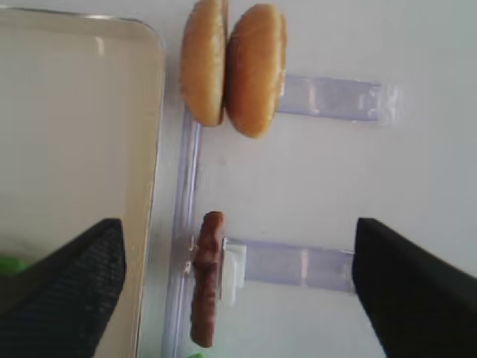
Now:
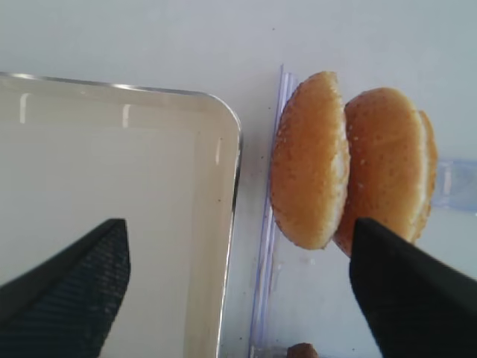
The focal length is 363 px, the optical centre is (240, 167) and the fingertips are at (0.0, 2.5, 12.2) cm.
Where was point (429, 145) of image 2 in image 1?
[282, 33]
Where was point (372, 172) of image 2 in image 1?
[245, 54]
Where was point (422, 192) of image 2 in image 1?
[276, 64]
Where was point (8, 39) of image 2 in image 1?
out of view
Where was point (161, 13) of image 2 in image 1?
out of view
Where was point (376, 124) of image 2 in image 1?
[248, 22]
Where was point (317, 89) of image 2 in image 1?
[206, 1]
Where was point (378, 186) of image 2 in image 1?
[247, 62]
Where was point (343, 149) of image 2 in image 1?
[221, 37]
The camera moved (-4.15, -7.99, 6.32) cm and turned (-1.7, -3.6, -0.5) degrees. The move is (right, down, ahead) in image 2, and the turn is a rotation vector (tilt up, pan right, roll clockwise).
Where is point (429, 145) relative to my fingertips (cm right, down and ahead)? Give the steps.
Same point in image 1: (282, 33)
Lens distortion: small
With the camera's turn undone = (282, 33) rotated by (1.7, 3.6, 0.5) degrees = (307, 20)
Parallax in y = 20 - 145 = -125 px
Pixels from centre = 20 - 167 = -147 px
Depth = (focal length * move down - pixels from centre * move ahead) / parallax = (363 * (-7.99) - (-147) * 6.32) / (-125) = (-2900.37 - (-929.04)) / (-125) = -1971.33 / (-125) = 15.8 cm
Right of the camera = (x - centre x) * depth / focal length = (429 - 240) * 15.8 / 363 = 8.2 cm
Down from the camera = (y - centre y) * depth / focal length = (145 - 167) * 15.8 / 363 = -1.0 cm
From the fingertips = (right, down, depth) - fingertips = (8.2, -1.0, 15.8) - (0.0, 2.5, 12.2) = (8.2, -3.5, 3.6) cm
Between the fingers? no
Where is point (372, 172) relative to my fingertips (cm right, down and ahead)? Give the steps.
Same point in image 1: (245, 54)
Lens distortion: small
With the camera's turn undone = (245, 54) rotated by (1.7, 3.6, 0.5) degrees = (269, 42)
Parallax in y = 42 - 172 = -130 px
Pixels from centre = 42 - 167 = -125 px
Depth = (focal length * move down - pixels from centre * move ahead) / parallax = (363 * (-7.99) - (-125) * 6.32) / (-130) = (-2900.37 - (-790)) / (-130) = -2110.37 / (-130) = 16.2 cm
Right of the camera = (x - centre x) * depth / focal length = (372 - 240) * 16.2 / 363 = 5.9 cm
Down from the camera = (y - centre y) * depth / focal length = (172 - 167) * 16.2 / 363 = 0.2 cm
From the fingertips = (right, down, depth) - fingertips = (5.9, 0.2, 16.2) - (0.0, 2.5, 12.2) = (5.9, -2.3, 4.0) cm
Between the fingers? no
